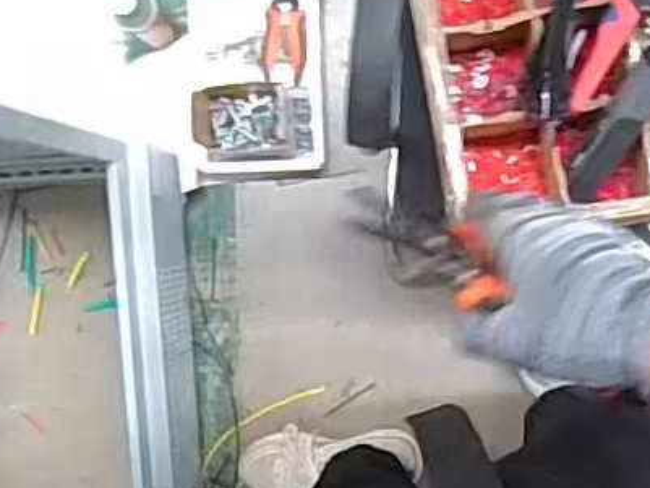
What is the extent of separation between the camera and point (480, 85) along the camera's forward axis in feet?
2.74

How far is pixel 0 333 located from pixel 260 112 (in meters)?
0.49

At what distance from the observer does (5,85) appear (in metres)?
1.31

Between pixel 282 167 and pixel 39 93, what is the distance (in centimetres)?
35.1

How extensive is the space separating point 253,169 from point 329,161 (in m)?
0.10

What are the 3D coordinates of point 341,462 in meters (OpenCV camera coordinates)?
(0.020, 0.269, 1.115)

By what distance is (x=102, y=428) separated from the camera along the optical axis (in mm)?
1318

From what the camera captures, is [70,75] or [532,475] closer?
[532,475]

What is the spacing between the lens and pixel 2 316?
1.33 metres

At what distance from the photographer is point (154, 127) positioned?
1268 millimetres

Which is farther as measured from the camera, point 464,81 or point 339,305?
point 339,305

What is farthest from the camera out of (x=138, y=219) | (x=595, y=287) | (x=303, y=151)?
(x=303, y=151)

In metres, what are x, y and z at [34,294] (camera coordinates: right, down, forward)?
(-0.407, 0.072, 1.321)

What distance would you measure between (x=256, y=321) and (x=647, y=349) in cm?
96.2

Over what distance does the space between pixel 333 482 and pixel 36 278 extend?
0.53 m

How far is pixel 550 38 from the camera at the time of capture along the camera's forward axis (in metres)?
0.74

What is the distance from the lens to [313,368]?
1293mm

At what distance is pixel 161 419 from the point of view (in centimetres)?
112.4

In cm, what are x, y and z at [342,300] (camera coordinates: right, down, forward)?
(2.5, 8.0, 128.3)

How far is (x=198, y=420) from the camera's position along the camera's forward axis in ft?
4.24

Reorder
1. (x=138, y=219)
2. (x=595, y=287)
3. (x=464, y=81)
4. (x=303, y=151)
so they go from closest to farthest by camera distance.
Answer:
(x=595, y=287), (x=464, y=81), (x=138, y=219), (x=303, y=151)

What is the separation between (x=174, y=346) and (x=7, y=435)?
341mm

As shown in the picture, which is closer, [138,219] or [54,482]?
[138,219]
